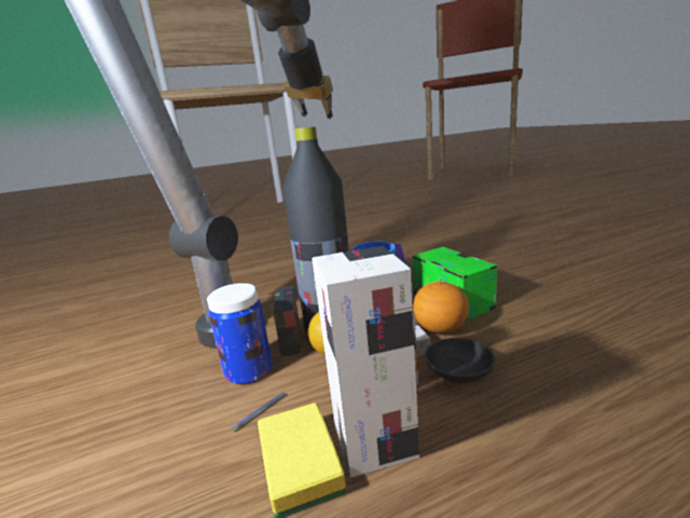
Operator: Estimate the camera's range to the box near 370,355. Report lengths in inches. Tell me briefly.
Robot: From where the picture was taken, the box near 370,355 is about 12.8 inches away.
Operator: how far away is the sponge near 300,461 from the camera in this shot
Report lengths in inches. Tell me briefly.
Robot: From where the picture was taken, the sponge near 300,461 is about 13.9 inches away.
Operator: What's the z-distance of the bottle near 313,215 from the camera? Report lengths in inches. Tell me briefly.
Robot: The distance between the lens and the bottle near 313,215 is 21.2 inches.
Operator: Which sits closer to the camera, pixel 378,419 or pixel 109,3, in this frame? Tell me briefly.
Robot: Between pixel 378,419 and pixel 109,3, the one that comes first in depth is pixel 378,419.
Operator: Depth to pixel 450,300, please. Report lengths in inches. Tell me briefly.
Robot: The z-distance from the camera to pixel 450,300 is 21.4 inches.
